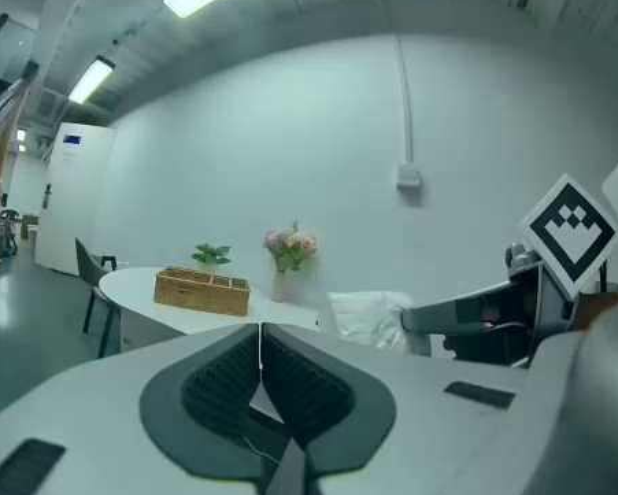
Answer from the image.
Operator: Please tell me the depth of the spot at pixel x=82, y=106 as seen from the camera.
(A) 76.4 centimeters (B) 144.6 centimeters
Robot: B
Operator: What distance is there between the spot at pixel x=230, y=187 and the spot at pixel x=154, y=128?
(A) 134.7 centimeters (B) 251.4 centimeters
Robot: A
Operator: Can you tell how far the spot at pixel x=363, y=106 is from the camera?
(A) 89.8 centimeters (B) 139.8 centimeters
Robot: A
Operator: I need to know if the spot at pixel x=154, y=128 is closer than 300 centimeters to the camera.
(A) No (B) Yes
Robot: B
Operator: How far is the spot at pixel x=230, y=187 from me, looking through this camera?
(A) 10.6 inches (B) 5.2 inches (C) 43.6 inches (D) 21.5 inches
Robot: C
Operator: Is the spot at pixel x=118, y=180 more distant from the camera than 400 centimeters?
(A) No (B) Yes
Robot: A
